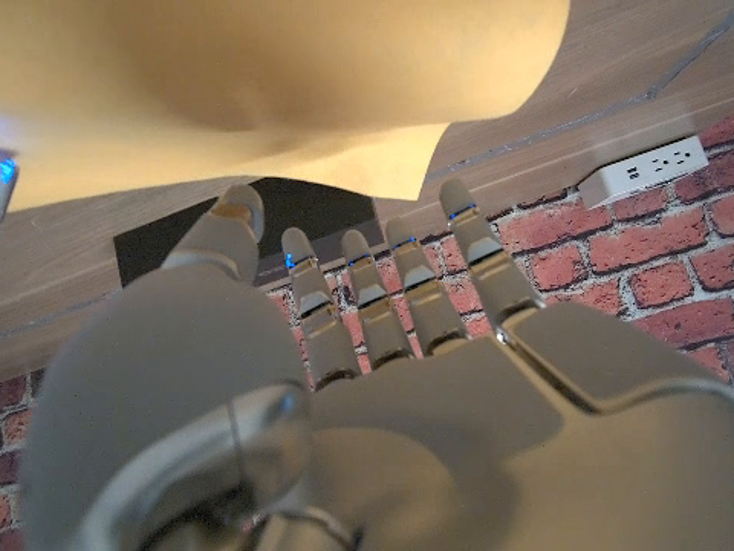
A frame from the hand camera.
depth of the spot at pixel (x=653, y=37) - 9.6 in
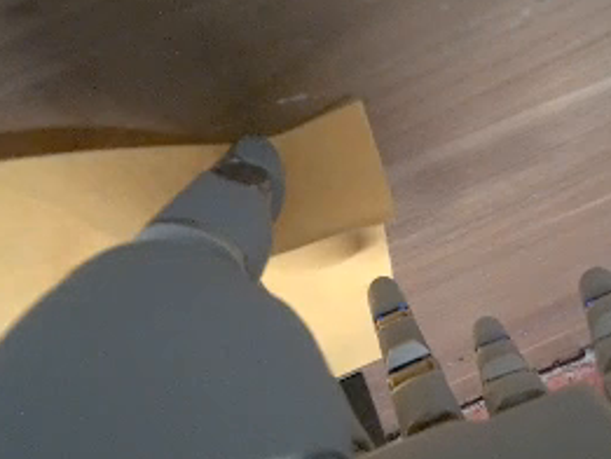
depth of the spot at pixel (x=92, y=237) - 5.8 in
